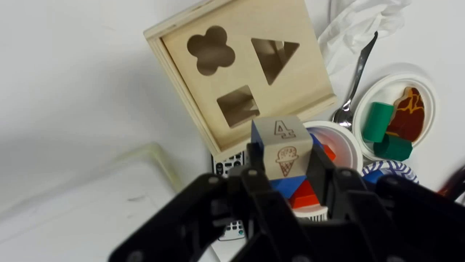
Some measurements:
Which is further into the scene, the toy box seen at column 242, row 74 or the wooden block seen at column 286, row 162? toy box
How wide is the wooden block seen at column 286, row 162, for grasping purposes? (Unit: inches) Number only. 1.2
distance the toy box seen at column 242, row 74 and the wooden block seen at column 286, row 162
(Unit: inches) Number only. 5.2
